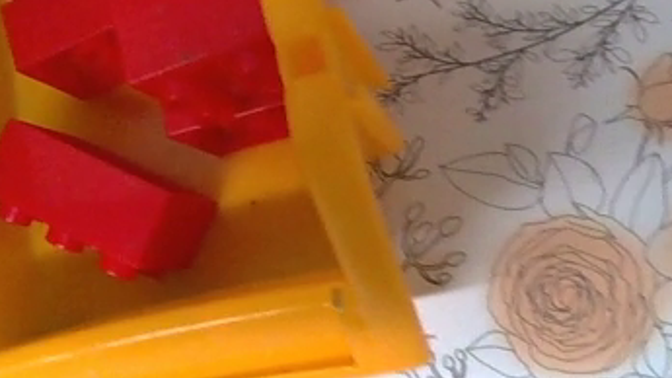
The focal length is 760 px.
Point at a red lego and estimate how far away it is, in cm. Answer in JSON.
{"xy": [147, 223], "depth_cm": 17.6}
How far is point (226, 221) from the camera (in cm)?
20.5
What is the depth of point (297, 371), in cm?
16.3
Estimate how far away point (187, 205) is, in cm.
18.8
